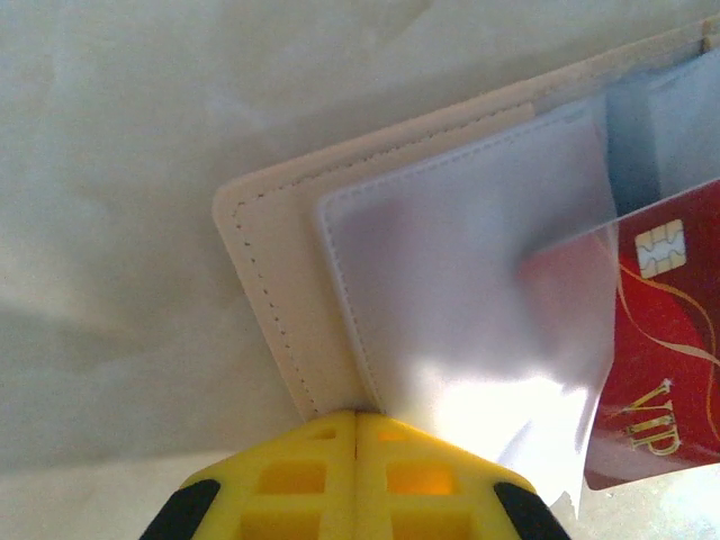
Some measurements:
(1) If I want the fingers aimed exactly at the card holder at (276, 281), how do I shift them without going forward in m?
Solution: left: 0.014m, up: 0.036m
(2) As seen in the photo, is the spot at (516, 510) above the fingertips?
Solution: no
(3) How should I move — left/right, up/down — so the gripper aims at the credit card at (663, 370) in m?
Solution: right: 0.067m, up: 0.011m
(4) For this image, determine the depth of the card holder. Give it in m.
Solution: 0.079m
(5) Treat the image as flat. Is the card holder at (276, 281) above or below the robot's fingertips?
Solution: above
